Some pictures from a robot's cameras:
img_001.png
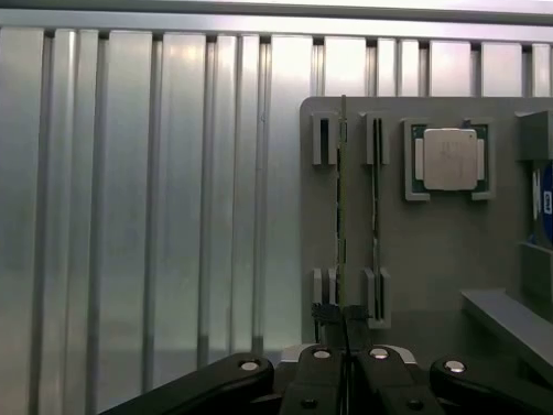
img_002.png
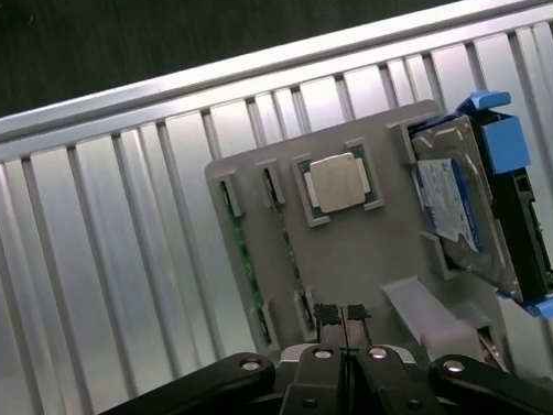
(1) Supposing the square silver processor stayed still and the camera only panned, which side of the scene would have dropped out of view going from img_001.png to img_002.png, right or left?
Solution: left
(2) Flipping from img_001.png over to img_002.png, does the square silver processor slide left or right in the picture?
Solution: left
